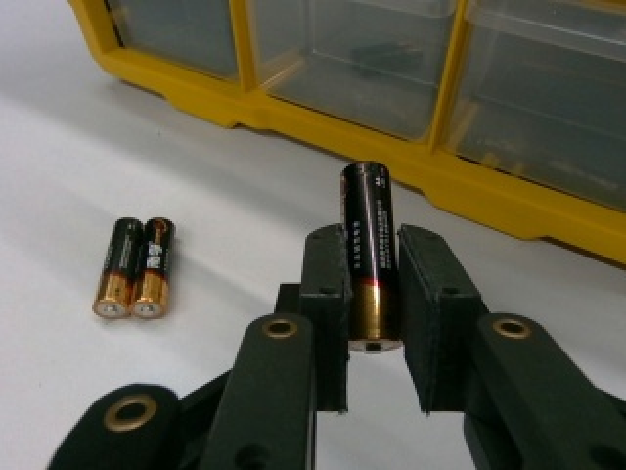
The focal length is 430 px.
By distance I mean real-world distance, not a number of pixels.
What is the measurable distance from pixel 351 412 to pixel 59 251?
15.6 centimetres

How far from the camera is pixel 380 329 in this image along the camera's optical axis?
9.5cm

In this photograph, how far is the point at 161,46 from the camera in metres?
0.287

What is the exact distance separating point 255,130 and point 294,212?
8.4 centimetres

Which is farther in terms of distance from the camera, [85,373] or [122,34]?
[122,34]

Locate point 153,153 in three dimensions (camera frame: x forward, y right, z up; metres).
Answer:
(0.262, -0.096, 0.049)

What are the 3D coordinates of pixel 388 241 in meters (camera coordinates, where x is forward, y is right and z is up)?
(0.114, 0.021, -0.002)

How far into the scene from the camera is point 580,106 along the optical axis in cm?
16.7

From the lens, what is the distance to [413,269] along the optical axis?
8.7cm

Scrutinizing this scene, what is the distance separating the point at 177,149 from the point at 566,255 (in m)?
0.222

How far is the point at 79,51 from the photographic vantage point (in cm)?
37.1

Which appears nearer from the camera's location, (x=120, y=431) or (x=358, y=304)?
(x=120, y=431)

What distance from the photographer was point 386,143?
0.222 metres

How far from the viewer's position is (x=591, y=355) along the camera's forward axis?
158mm

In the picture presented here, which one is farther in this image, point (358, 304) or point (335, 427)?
point (335, 427)

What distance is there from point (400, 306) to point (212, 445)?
0.060 metres

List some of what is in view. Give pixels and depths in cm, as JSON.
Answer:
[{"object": "table", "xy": [135, 267], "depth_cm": 18.9}]

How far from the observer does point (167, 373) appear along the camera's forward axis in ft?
0.534
